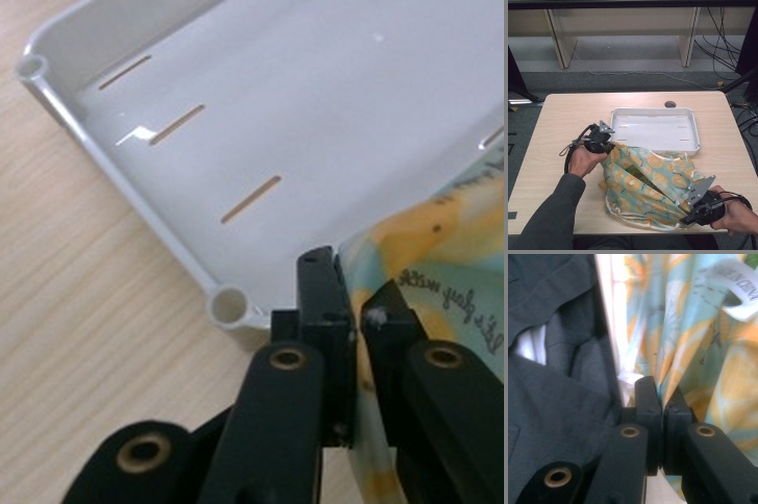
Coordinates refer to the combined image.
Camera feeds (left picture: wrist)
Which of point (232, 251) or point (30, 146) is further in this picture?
point (30, 146)

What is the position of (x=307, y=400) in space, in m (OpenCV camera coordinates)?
(0.008, 0.020, 0.063)

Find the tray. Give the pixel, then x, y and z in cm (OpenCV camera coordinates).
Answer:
(275, 116), at (1.3, -6.9, 23.1)

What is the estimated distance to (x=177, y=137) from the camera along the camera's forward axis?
23.6 cm

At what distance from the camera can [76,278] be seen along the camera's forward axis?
21.6 centimetres

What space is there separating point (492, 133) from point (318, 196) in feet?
0.292

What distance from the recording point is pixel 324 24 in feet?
0.832

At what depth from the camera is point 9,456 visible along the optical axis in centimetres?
18.6

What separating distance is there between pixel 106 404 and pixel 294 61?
19.1cm

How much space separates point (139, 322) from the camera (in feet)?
0.657

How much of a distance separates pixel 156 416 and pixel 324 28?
21.7 cm

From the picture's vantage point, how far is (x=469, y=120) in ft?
0.688

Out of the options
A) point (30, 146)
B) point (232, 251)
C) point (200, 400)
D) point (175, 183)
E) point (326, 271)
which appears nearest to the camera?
point (326, 271)

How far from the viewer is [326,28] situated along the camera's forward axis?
25.2 centimetres

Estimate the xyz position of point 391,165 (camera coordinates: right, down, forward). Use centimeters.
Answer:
(6.5, -4.1, 20.7)

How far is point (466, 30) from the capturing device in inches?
9.20

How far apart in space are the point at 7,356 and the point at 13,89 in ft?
0.533

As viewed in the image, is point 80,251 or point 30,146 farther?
point 30,146
